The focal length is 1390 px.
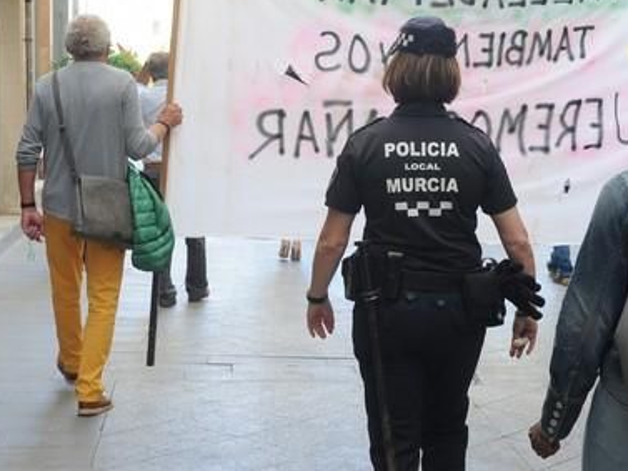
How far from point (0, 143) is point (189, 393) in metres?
9.20

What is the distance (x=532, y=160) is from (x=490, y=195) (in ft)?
4.63

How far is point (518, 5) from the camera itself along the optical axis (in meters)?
5.78

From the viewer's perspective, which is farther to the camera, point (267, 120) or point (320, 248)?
point (267, 120)

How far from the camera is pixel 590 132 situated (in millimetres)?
5778

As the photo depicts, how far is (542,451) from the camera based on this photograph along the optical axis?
359 cm

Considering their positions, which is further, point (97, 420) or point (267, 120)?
point (97, 420)

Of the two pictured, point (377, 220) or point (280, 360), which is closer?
point (377, 220)

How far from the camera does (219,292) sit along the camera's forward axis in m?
10.9

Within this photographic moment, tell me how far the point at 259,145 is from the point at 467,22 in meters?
1.01

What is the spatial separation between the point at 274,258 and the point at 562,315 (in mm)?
9392

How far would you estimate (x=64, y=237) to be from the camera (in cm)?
709

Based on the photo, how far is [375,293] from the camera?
4.30 metres

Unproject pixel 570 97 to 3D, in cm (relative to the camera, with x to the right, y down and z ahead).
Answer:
(108, -58, 578)

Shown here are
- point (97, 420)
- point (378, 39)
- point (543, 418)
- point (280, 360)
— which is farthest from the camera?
point (280, 360)

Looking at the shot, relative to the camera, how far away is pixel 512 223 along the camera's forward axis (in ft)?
14.8

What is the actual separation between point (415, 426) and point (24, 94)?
12.8 metres

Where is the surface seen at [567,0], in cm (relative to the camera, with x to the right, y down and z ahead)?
(106, -99, 577)

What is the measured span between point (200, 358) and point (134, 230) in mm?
1708

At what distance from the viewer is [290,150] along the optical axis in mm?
5770

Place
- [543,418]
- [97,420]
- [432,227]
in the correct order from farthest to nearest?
[97,420], [432,227], [543,418]

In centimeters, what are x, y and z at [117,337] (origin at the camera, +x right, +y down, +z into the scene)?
(-127, 66, 910)

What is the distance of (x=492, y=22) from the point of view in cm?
577
